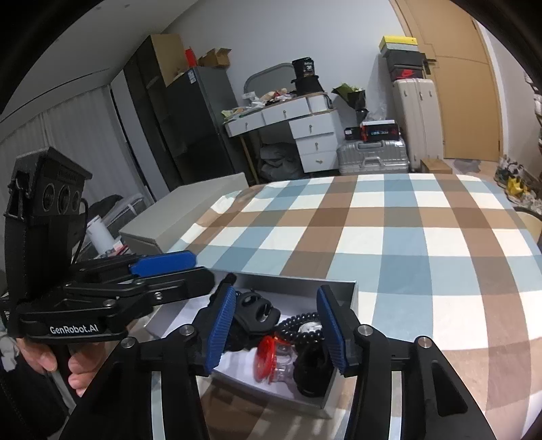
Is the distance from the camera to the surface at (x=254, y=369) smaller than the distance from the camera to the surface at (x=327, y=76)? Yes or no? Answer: Yes.
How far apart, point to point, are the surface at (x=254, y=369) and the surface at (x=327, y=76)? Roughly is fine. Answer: It comes to 208 centimeters.
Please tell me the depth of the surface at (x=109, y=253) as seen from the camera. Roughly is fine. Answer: That's 84 centimeters.
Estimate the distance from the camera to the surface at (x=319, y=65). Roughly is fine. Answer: Roughly 140 centimeters from the viewpoint.
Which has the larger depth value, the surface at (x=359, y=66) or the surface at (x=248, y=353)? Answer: The surface at (x=359, y=66), it's more distant.
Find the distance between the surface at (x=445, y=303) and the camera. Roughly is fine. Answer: The camera is 15 centimeters from the surface at (x=445, y=303).
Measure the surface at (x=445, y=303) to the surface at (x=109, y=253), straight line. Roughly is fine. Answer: Straight line: 126 centimeters.
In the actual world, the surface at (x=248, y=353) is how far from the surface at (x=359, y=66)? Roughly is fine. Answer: Close to 207 centimeters.
